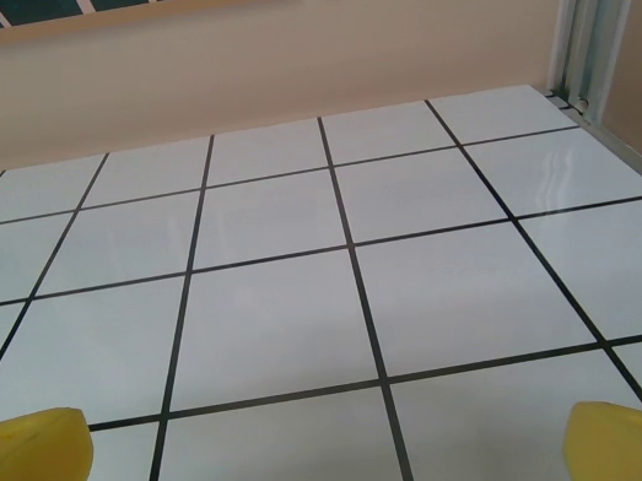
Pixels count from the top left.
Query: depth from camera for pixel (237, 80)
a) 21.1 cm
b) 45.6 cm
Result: b)
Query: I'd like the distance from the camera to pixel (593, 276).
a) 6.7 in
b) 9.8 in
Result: b)
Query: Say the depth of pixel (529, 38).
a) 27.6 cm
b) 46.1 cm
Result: b)
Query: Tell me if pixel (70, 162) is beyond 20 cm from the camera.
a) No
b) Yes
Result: b)
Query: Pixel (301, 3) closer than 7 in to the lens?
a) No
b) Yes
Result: a)
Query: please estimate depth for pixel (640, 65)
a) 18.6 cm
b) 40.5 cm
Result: b)
